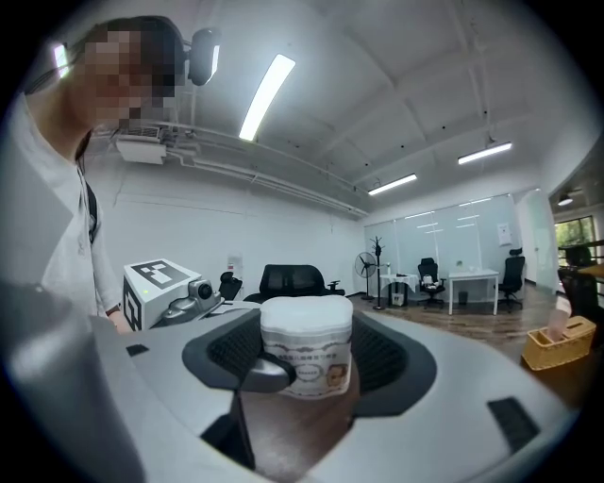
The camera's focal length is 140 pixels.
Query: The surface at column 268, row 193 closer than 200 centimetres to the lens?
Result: no
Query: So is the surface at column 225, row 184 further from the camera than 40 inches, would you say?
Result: yes
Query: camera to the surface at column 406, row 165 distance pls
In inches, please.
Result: approx. 120.2 inches
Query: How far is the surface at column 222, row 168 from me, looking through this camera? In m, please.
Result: approx. 2.198 metres
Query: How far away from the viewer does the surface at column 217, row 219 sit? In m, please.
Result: approx. 2.435 metres
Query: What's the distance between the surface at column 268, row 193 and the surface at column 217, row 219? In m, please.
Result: approx. 1.267 metres
